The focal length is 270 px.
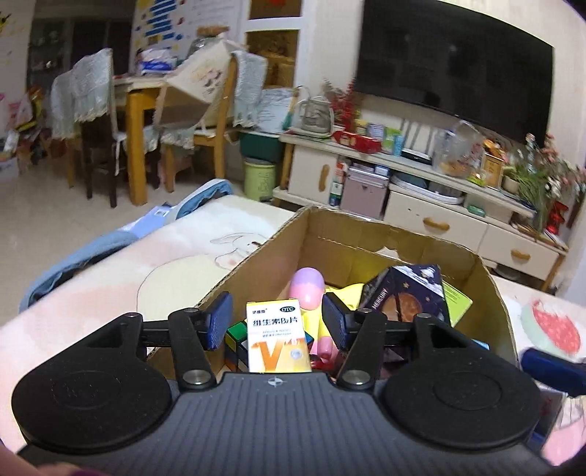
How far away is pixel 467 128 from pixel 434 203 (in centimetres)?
40.0

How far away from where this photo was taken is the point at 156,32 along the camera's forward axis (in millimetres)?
1606

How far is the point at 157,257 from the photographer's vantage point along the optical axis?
339 millimetres

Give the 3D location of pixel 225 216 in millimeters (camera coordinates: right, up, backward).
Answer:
(-95, 28, -471)

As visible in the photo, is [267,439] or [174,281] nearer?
[267,439]

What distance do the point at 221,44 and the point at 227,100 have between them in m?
0.294

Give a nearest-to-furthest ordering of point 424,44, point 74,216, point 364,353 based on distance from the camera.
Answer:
point 364,353
point 424,44
point 74,216

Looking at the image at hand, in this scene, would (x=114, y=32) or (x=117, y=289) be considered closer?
(x=117, y=289)

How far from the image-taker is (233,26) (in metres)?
1.382

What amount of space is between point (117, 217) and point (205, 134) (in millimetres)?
639

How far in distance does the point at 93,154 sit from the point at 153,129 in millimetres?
410

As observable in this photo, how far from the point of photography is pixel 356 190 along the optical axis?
4.045ft

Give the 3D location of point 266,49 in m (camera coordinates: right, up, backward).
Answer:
(-0.081, 1.126, -1.402)

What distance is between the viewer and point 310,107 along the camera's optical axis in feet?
4.273

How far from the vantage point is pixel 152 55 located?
1.015 metres

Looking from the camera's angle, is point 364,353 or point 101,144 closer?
point 364,353

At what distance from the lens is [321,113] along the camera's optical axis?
4.261ft

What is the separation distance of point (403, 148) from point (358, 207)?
42.5 centimetres

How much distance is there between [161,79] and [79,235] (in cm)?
85.7

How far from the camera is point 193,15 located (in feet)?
4.713

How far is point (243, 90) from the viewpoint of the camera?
1.193m

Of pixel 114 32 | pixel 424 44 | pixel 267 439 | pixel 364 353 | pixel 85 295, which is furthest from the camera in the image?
pixel 114 32

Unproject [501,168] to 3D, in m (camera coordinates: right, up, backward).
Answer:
(1.119, 0.322, -0.999)
